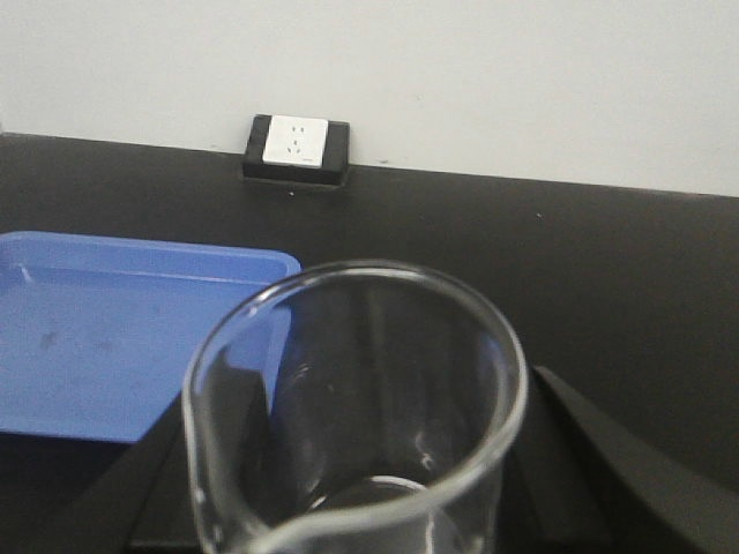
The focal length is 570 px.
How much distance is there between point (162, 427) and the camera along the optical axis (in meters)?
0.097

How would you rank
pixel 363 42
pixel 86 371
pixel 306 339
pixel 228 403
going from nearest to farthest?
1. pixel 228 403
2. pixel 306 339
3. pixel 86 371
4. pixel 363 42

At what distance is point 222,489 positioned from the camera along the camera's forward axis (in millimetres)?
86

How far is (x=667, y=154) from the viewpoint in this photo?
0.871 m

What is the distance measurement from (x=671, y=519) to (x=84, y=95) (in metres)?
1.007

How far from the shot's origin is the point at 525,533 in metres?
0.083

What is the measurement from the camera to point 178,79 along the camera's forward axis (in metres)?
0.879

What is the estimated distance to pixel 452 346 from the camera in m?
0.112

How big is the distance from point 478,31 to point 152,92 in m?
0.500

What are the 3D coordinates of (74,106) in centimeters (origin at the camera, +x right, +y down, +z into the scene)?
(-46.7, -24.1, 91.6)

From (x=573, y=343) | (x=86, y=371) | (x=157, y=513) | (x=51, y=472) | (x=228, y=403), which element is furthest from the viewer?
(x=573, y=343)

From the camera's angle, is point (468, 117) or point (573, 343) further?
point (468, 117)

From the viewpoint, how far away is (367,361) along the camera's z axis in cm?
12.2

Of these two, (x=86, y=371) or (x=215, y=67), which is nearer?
(x=86, y=371)

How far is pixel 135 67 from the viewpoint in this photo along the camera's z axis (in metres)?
0.876

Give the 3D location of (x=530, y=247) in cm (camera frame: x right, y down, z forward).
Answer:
(20.3, -1.3, 71.7)

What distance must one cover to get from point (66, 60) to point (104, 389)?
2.067 feet

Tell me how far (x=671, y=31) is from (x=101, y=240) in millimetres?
775

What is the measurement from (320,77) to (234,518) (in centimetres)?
83.8

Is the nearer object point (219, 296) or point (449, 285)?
point (449, 285)

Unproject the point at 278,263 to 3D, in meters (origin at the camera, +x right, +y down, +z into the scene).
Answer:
(-0.094, 0.006, 0.596)

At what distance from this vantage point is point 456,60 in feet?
2.726

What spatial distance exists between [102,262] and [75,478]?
269 millimetres
